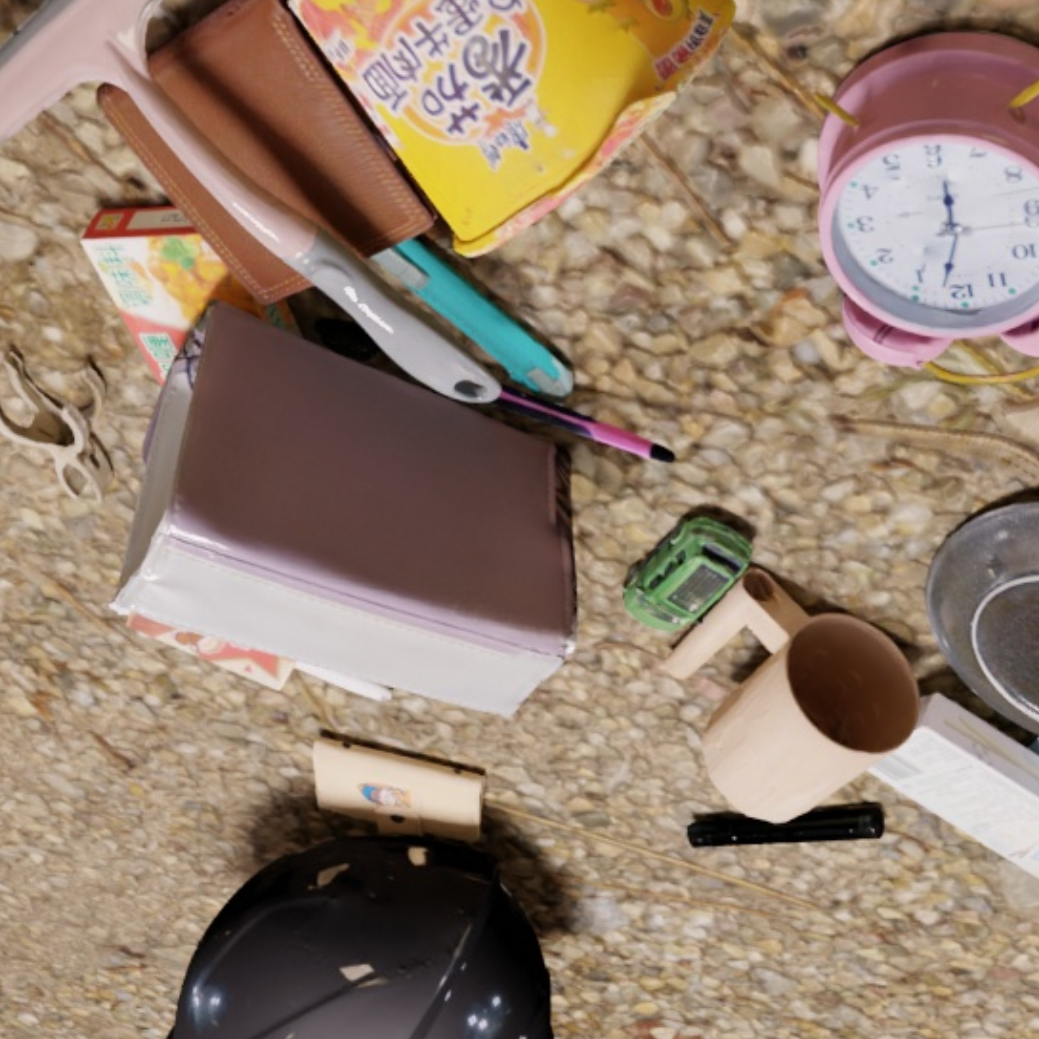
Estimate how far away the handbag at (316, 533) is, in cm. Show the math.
Edge pixels: (144, 449), (576, 574)
True size across the view: about 21.4 cm
Apparent size = sqrt((576 - 144)^2 + (574 - 449)^2) = 450 px
Focal length: about 1750 px
Distance = focal length * true size / apparent size = 1750 * 21.4 / 450 = 83.2 cm
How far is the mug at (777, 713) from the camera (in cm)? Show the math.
Edge pixels: (731, 589), (865, 773)
True size across the view: about 12.5 cm
Apparent size = sqrt((865 - 731)^2 + (773 - 589)^2) = 228 px
Distance = focal length * true size / apparent size = 1750 * 12.5 / 228 = 95.9 cm
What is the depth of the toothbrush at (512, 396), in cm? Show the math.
Edge pixels: (310, 324), (669, 462)
True size across the view: about 18.8 cm
Apparent size = sqrt((669 - 310)^2 + (462 - 324)^2) = 385 px
Distance = focal length * true size / apparent size = 1750 * 18.8 / 385 = 85.5 cm
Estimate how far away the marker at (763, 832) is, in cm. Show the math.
Edge pixels: (686, 832), (885, 819)
True size across the view: about 12.6 cm
Apparent size = sqrt((885 - 686)^2 + (832 - 819)^2) = 199 px
Distance = focal length * true size / apparent size = 1750 * 12.6 / 199 = 110.8 cm
